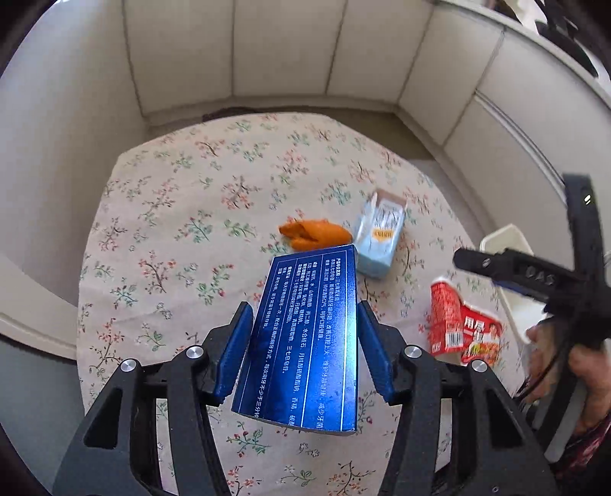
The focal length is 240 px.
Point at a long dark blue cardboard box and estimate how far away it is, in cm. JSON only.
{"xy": [298, 376], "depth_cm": 8.2}
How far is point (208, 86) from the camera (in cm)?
70.2
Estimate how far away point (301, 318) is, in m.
0.107
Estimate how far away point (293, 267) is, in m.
0.141
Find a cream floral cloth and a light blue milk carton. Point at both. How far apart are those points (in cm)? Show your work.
Cream floral cloth: at (185, 240), depth ≈ 26.8 cm
Light blue milk carton: at (376, 233), depth ≈ 28.0 cm
Difference across the image ≈ 23.7 cm
Depth difference = 28.0 − 26.8 = 1.2 cm
Total distance = √(difference across the image² + depth difference²) = √(23.7² + 1.2²) = 23.7 cm
